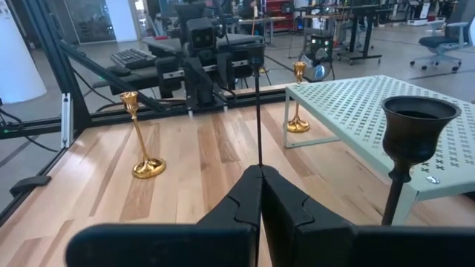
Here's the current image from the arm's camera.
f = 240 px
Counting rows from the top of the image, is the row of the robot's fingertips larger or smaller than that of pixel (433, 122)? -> larger
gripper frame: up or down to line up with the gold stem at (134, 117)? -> down
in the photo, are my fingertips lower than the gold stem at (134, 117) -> yes
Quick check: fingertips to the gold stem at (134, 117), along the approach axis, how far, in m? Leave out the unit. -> 0.323
